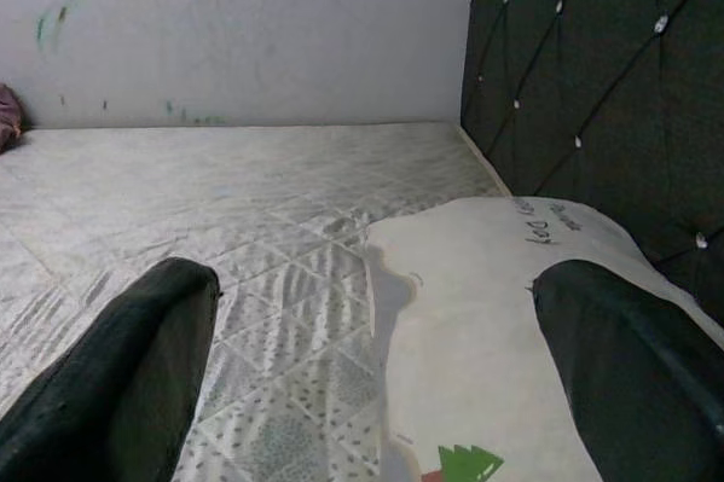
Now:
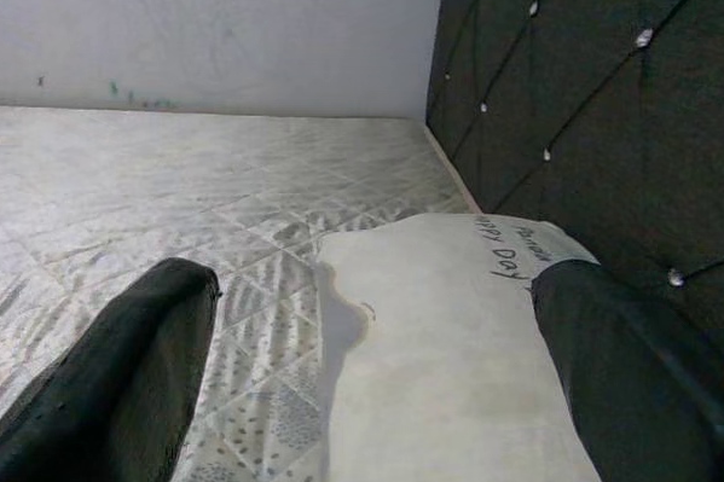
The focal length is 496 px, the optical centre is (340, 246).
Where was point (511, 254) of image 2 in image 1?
[544, 225]
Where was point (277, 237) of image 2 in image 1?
[326, 231]
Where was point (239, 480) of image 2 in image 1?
[307, 429]
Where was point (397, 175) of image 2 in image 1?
[434, 173]
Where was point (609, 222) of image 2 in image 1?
[637, 196]
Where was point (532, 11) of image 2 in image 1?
[557, 10]
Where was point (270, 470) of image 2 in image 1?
[332, 422]
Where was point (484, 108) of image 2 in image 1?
[516, 104]
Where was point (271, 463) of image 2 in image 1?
[333, 416]
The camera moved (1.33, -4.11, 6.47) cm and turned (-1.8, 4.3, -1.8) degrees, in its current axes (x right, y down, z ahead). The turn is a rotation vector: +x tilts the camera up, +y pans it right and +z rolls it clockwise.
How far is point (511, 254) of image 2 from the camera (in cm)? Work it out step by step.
Match in image 1: (544, 225)
Lens distortion: small
With the camera's turn undone = (544, 225) rotated by (1.8, -4.3, 1.8) degrees = (503, 216)
Disparity in y = 216 − 254 = -38 px
Pixels from centre = 216 − 246 = -30 px
Depth = (focal length × move down − pixels from centre × move ahead) / disparity = (496 × (-4.11) − (-30) × 6.47) / (-38) = (-2038.56 − (-194.1)) / (-38) = -1844.46 / (-38) = 48.5 cm
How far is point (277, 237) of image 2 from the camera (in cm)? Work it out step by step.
Match in image 1: (326, 231)
Lens distortion: small
With the camera's turn undone = (326, 231) rotated by (1.8, -4.3, 1.8) degrees = (289, 214)
Disparity in y = 214 − 237 = -23 px
Pixels from centre = 214 − 246 = -32 px
Depth = (focal length × move down − pixels from centre × move ahead) / disparity = (496 × (-4.11) − (-32) × 6.47) / (-23) = (-2038.56 − (-207.04)) / (-23) = -1831.52 / (-23) = 79.6 cm
